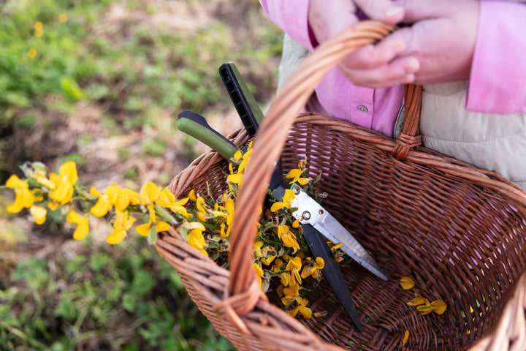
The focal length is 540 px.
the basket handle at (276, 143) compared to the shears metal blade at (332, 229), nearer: the basket handle
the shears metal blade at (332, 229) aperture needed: 21 mm
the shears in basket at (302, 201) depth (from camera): 557 mm
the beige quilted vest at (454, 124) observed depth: 530 mm
